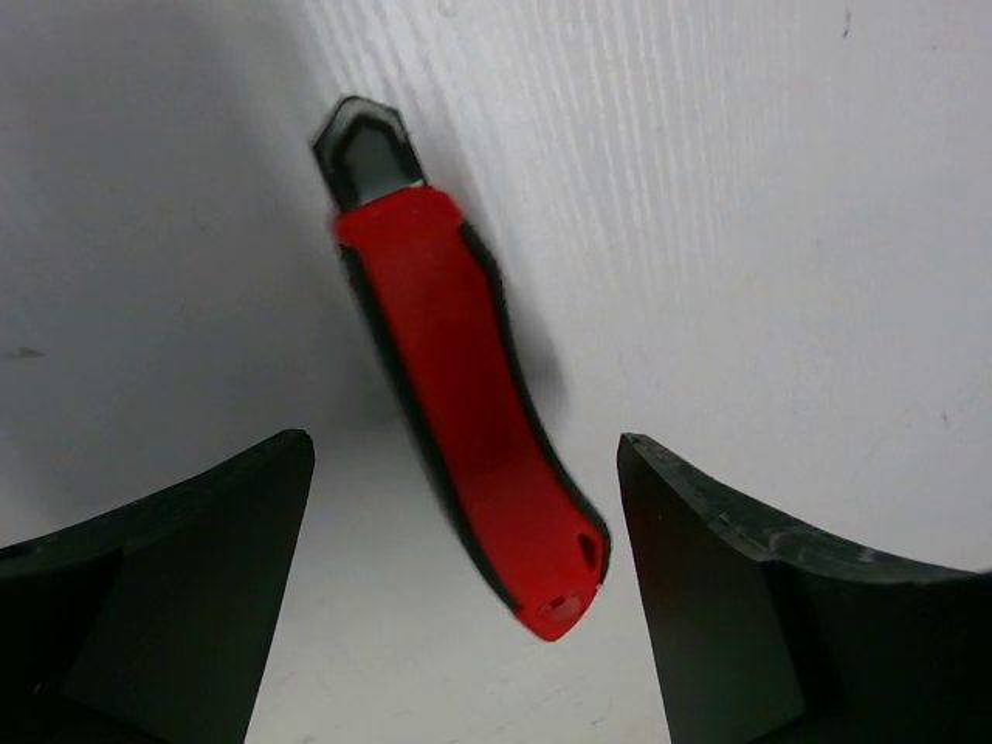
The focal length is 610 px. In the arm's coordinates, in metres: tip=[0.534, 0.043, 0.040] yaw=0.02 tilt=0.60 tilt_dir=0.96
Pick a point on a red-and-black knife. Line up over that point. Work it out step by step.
Red-and-black knife: at (422, 270)
Spot straight below the gripper: (460, 443)
Gap right in the image: about -0.007 m
Gap up in the image: about 0.043 m
Image right, in the arm's axes = (cos(yaw), sin(yaw)) = (cos(0.02), sin(0.02)) = (1.000, 0.020)
Image up, in the arm's axes = (-sin(yaw), cos(yaw)) = (-0.020, 1.000)
Move = gap right * image right + gap up * image up = -0.007 * (1.000, 0.020) + 0.043 * (-0.020, 1.000) = (-0.008, 0.043) m
Goal = tip + move = (0.534, 0.043) + (-0.008, 0.043) = (0.526, 0.086) m
Distance to move = sqrt((-0.008)^2 + 0.043^2) = 0.044 m
Lined up before the move (within 0.02 m)? 0.044 >= 0.02, so no
